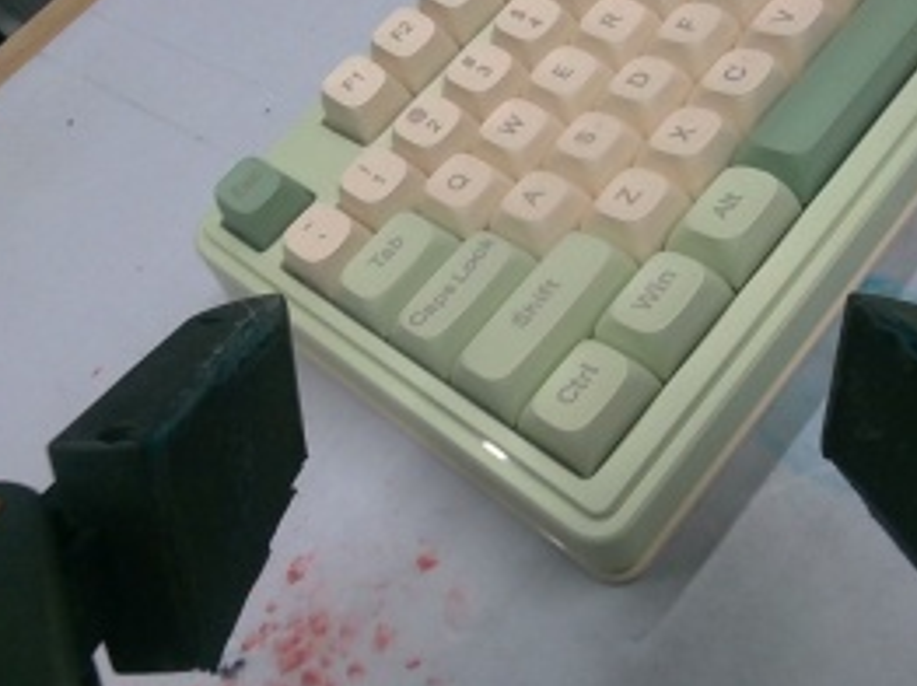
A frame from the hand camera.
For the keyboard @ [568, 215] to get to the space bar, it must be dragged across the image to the right.
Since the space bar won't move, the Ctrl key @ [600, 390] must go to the right in the image to meet it.
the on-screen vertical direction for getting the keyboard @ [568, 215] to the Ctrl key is down
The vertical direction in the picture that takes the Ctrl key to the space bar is up.
